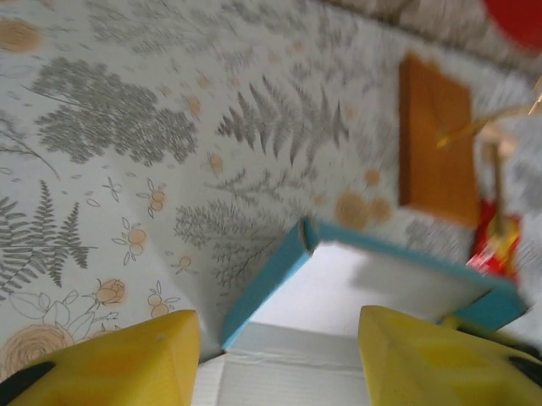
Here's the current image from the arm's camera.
Measured left/right from the fingertips, the brown-orange wooden block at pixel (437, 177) sits 19.7 cm right.
Your fingertips get to the paper box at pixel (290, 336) if you move the hand 1.3 cm right, 16.3 cm down and 14.3 cm forward.
